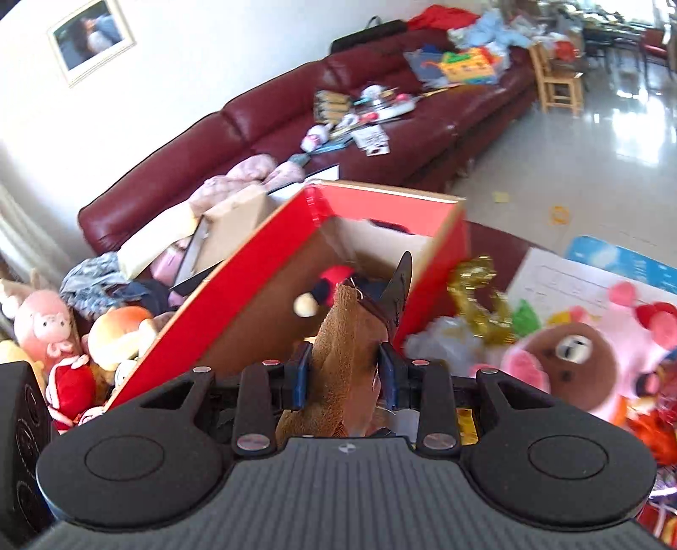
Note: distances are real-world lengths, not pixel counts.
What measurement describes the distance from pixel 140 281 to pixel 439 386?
40.13 inches

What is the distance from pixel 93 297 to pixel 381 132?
1265 millimetres

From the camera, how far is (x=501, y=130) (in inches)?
63.04

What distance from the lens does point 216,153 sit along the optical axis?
130.0 cm

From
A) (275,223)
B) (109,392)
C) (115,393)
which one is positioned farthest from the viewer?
(109,392)

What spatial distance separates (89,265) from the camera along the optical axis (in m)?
0.898

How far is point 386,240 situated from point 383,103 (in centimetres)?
128.0

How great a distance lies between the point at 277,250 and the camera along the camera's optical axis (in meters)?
0.459

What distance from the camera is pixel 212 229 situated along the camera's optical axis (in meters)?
0.842

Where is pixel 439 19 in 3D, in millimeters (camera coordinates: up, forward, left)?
(1996, 1782, -714)

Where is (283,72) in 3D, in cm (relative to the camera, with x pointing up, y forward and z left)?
(118.3, 154.0, 37.5)

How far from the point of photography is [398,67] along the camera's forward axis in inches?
66.98

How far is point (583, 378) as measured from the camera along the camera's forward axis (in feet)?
0.650

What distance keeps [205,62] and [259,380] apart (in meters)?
1.801

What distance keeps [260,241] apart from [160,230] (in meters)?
0.603

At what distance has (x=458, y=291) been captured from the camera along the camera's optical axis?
1.110ft

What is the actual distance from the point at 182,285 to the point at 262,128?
3.474ft

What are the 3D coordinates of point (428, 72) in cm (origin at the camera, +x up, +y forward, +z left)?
(130.8, 168.9, -52.3)

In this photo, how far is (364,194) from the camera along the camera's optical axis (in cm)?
41.8

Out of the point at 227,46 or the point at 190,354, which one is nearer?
the point at 190,354

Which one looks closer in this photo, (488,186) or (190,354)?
(190,354)

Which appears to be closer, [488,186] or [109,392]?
[109,392]

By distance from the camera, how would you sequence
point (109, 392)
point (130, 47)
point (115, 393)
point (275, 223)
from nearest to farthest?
1. point (115, 393)
2. point (275, 223)
3. point (109, 392)
4. point (130, 47)
